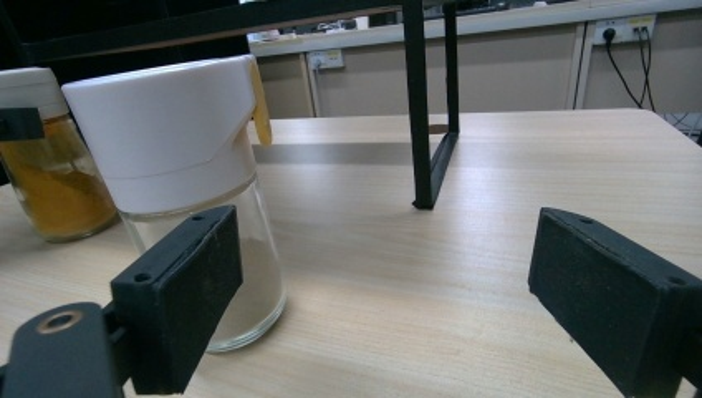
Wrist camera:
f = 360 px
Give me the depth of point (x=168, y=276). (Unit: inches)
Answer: approx. 2.6in
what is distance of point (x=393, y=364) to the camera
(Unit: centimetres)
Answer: approx. 19.7cm
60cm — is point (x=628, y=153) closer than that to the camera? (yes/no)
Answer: yes
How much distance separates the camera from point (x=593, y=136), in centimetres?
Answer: approx. 49.5cm
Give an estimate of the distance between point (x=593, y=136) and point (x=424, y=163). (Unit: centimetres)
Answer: approx. 31.0cm
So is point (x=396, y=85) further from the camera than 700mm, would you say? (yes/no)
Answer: yes
